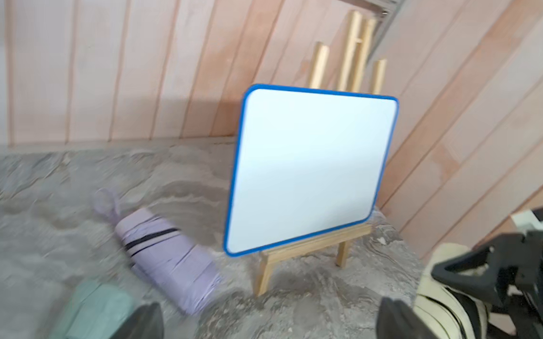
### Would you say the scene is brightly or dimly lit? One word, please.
Brightly

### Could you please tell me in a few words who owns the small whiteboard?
Sorry, the photo can't show that.

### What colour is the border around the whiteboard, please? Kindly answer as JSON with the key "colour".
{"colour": "blue"}

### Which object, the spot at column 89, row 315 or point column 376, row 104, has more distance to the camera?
point column 376, row 104

